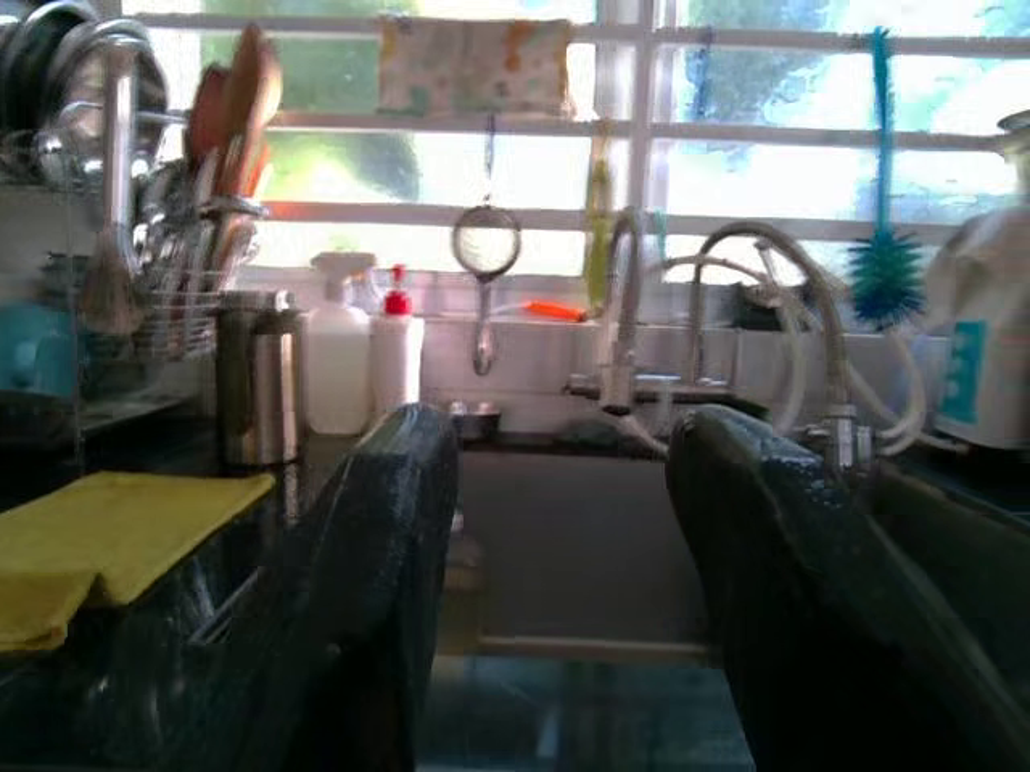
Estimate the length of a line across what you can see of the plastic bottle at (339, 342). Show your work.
Actual size ~ 19.4 cm
Edge pixels: (337, 433), (341, 253)
Size in pixels = sqrt((341 - 337)**2 + (433 - 253)**2) = 180 px
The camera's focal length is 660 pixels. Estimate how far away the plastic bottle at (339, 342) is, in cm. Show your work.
Distance = focal length * actual size / size in pixels = 660 * 19.4 / 180 = 71.1 cm
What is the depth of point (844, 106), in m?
0.765
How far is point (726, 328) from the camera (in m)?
0.736
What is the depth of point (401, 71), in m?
0.725
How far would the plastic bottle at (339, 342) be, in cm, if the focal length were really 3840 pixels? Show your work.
Distance = focal length * actual size / size in pixels = 3840 * 19.4 / 180 = 413.9 cm
